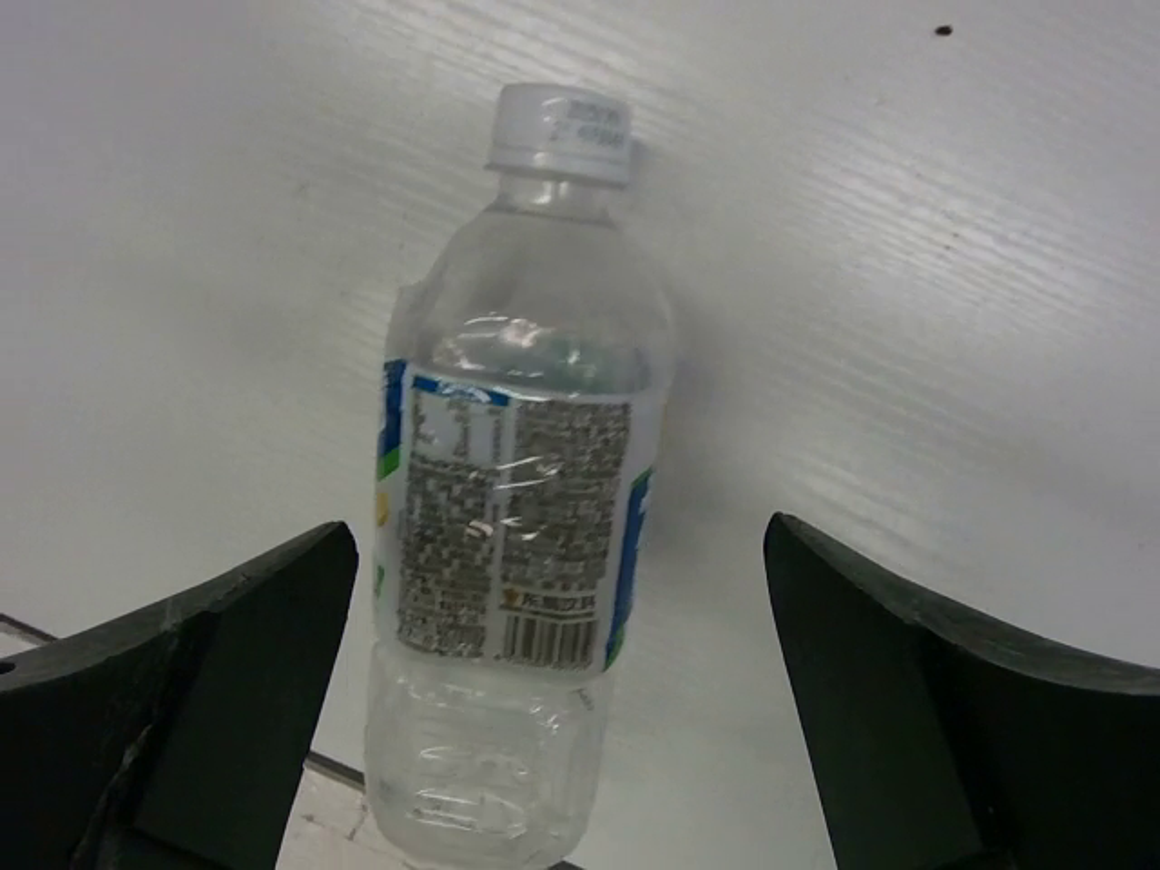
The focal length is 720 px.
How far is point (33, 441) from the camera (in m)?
0.233
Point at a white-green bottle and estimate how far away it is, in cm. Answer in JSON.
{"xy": [484, 472], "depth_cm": 14.9}
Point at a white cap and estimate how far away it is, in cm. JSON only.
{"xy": [553, 127], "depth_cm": 18.5}
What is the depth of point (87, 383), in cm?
22.4
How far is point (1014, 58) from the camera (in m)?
0.174
